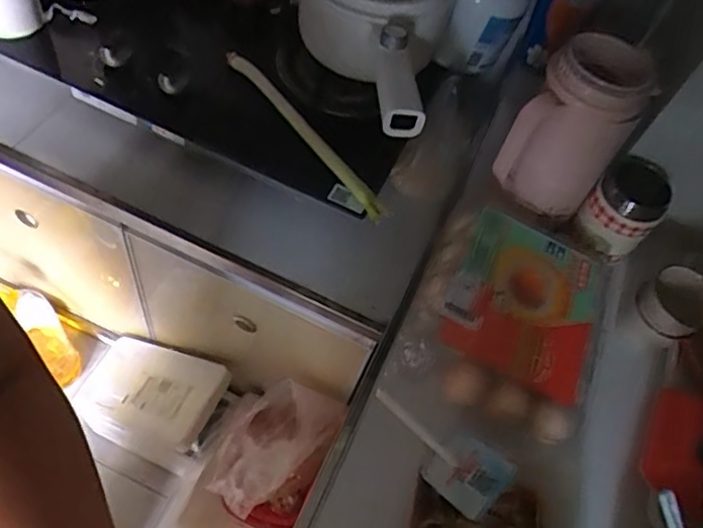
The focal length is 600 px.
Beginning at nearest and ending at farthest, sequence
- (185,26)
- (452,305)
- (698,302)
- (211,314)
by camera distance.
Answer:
1. (452,305)
2. (698,302)
3. (185,26)
4. (211,314)

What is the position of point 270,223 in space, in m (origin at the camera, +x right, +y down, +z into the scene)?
(-0.114, -0.057, 0.838)

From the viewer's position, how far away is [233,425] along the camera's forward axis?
0.976 meters

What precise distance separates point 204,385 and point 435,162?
0.603 m

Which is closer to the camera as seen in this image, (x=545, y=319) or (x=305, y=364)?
(x=545, y=319)

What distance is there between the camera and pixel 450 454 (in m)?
0.528

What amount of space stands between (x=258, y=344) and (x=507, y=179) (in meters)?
0.525

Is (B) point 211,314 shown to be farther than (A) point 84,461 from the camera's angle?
Yes

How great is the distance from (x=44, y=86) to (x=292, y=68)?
0.355m

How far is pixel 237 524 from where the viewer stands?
0.980 m

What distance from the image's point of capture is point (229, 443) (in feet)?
3.153

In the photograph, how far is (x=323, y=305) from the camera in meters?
0.786

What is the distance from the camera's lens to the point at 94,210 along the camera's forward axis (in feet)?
2.750

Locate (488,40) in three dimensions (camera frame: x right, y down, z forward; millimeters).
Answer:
(219, -356, 958)

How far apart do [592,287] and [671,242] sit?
207 mm

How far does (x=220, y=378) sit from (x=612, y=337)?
682 mm

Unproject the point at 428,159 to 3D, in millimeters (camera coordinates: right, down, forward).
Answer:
(100, -136, 777)

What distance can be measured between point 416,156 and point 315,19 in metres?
0.213

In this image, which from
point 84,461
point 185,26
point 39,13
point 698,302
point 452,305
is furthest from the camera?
point 185,26

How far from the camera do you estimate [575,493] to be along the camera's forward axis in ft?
1.894

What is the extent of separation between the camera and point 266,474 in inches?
34.76

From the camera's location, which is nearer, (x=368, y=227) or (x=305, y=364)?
(x=368, y=227)

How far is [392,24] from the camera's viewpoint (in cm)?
62.7
